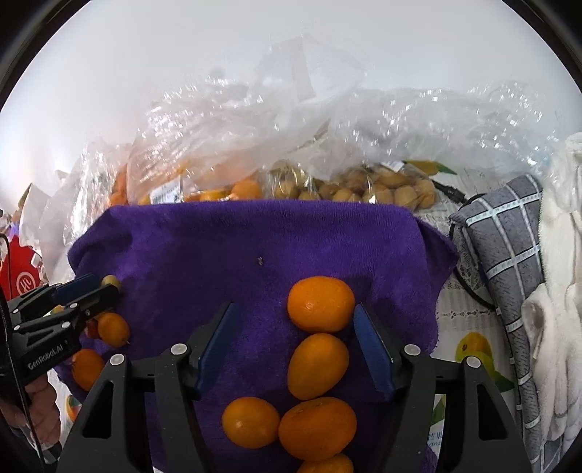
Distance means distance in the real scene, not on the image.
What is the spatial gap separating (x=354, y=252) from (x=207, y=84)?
0.20m

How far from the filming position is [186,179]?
205mm

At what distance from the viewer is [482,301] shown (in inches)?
5.07

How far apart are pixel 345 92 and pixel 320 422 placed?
0.677 feet

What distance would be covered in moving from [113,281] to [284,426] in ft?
0.67

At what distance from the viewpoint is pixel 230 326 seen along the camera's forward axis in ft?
0.31

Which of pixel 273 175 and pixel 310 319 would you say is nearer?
pixel 310 319

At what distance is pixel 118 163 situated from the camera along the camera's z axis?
0.22 meters

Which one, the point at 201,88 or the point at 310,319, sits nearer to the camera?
the point at 310,319

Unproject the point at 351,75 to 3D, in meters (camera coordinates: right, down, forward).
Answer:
(0.041, -0.125, 0.124)

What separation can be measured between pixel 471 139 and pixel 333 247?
0.437ft

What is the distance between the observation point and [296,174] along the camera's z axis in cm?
18.3

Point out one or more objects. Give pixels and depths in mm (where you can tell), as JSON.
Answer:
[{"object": "purple towel", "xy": [226, 247], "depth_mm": 186}, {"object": "oval kumquat", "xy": [318, 366], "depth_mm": 103}, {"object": "grey checked cloth", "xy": [509, 233]}, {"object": "round orange", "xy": [321, 304], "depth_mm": 118}]

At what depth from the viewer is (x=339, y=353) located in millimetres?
107

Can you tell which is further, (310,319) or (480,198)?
(480,198)

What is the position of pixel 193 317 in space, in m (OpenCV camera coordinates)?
(-0.079, 0.054, 0.156)

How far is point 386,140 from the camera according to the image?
4.51 inches

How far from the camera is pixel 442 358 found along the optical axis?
0.12 metres
